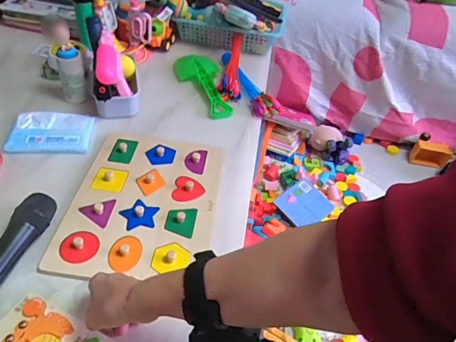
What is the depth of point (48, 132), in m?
0.69
